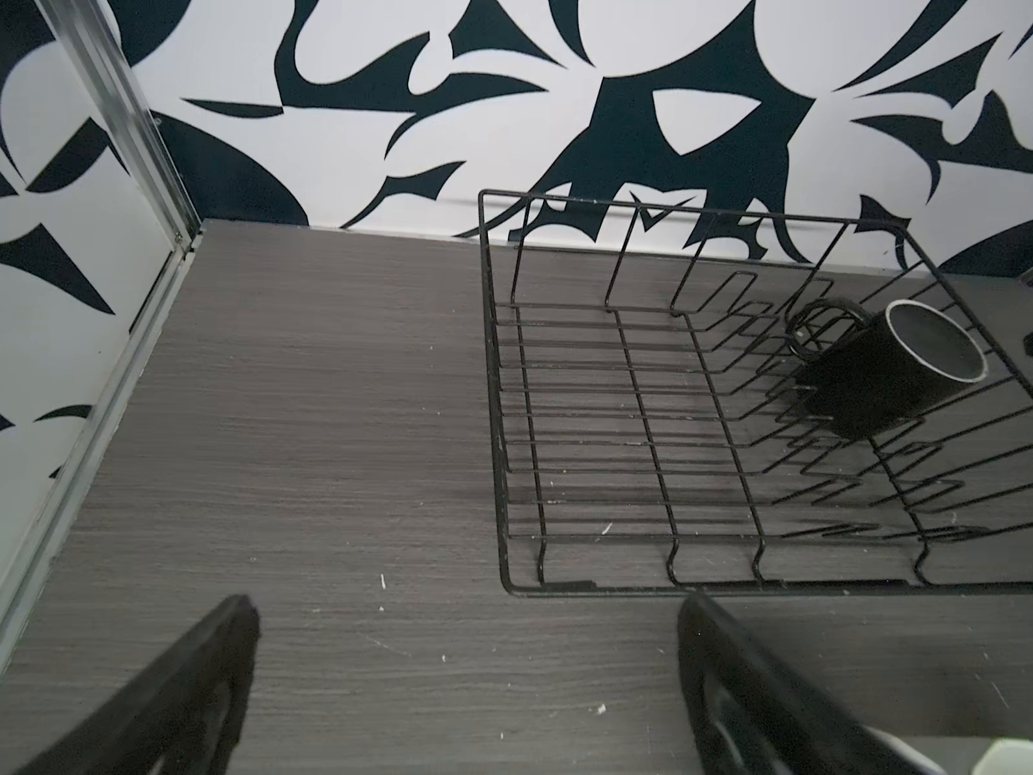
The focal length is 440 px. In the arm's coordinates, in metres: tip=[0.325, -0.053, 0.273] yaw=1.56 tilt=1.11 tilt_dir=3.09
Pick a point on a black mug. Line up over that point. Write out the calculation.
Black mug: at (908, 356)
Going straight down, the gripper lands at: (426, 688)
Offset right in the image ≈ 0.368 m
Offset up in the image ≈ 0.200 m
Image right, in the arm's axes = (cos(yaw), sin(yaw)) = (cos(1.56), sin(1.56)) = (0.011, 1.000)
Image up, in the arm's axes = (-sin(yaw), cos(yaw)) = (-1.000, 0.011)
Move = offset right * image right + offset up * image up = 0.368 * (0.011, 1.000) + 0.200 * (-1.000, 0.011) = (-0.196, 0.370) m
Target = tip + move = (0.325, -0.053) + (-0.196, 0.370) = (0.129, 0.317) m
Distance to move = sqrt((-0.196)^2 + 0.370^2) = 0.419 m
Lined up before the move (within 0.02 m)? 0.419 >= 0.02, so no
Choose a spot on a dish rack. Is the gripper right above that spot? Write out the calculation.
Dish rack: at (674, 481)
Going straight down, the gripper lands at: (426, 688)
Offset right in the image ≈ 0.217 m
Offset up in the image ≈ 0.147 m
Image right, in the arm's axes = (cos(yaw), sin(yaw)) = (cos(1.56), sin(1.56)) = (0.011, 1.000)
Image up, in the arm's axes = (-sin(yaw), cos(yaw)) = (-1.000, 0.011)
Move = offset right * image right + offset up * image up = 0.217 * (0.011, 1.000) + 0.147 * (-1.000, 0.011) = (-0.145, 0.219) m
Target = tip + move = (0.325, -0.053) + (-0.145, 0.219) = (0.180, 0.166) m
Distance to move = sqrt((-0.145)^2 + 0.219^2) = 0.263 m
Lined up (within 0.02 m)? 0.263 >= 0.02, so no
